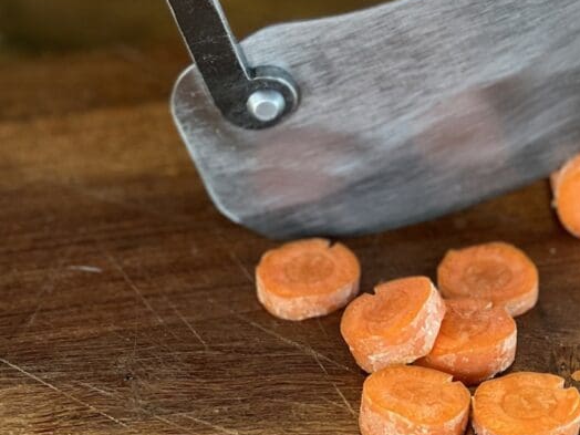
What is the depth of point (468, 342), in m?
0.602
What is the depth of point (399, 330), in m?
0.602
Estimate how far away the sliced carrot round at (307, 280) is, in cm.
62.1
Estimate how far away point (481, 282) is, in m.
0.626
